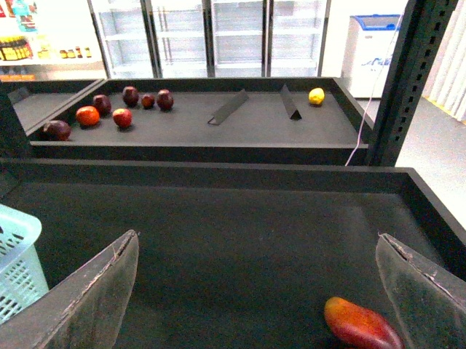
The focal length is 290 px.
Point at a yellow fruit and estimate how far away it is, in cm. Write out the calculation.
Location: (316, 97)
Opposite edges: (316, 88), (316, 106)
Size in the image = 106 − 88 = 18 px
Physical size ≈ 8.2 cm
Distance from the camera = focal length × physical size / size in the image = 290 × 8.2 / 18 = 132.1 cm
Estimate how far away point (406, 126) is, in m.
0.741
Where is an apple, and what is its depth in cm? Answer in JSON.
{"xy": [357, 323], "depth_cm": 44.1}
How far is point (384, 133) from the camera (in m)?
0.775
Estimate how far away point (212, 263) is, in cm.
59.7
